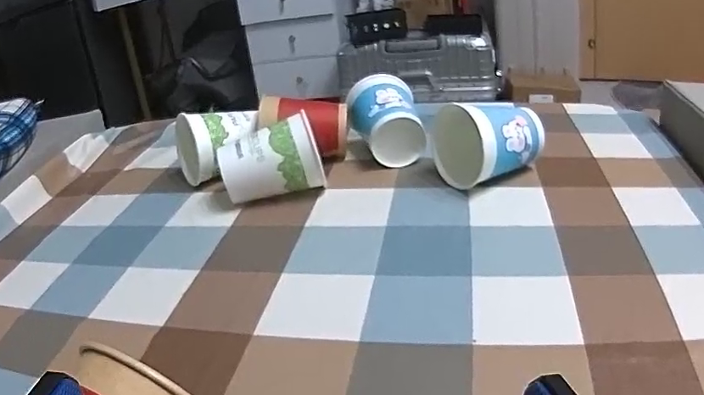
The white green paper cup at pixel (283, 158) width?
Probably around 57mm.
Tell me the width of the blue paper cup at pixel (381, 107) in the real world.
Probably around 55mm.
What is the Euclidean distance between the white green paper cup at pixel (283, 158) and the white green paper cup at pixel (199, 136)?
My estimate is 96mm.
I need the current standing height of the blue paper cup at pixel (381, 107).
I'd say 64mm.
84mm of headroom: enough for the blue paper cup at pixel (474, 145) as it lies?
Yep
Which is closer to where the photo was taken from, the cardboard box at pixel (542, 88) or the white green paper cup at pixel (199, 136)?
The white green paper cup sits closer.
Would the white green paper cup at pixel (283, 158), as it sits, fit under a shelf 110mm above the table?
Yep
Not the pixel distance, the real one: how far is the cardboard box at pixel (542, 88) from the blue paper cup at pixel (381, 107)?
It's about 1223mm.
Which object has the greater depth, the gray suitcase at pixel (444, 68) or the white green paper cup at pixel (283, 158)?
I think the gray suitcase.
